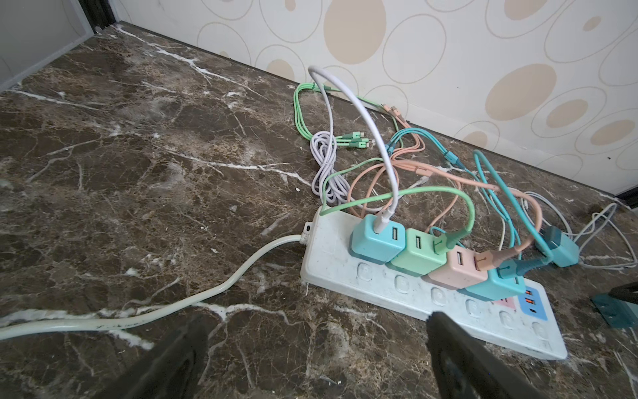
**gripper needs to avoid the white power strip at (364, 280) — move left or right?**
left

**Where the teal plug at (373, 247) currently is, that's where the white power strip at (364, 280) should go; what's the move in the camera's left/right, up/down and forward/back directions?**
right: 0.5 cm, up: 3.4 cm, back: 1.7 cm

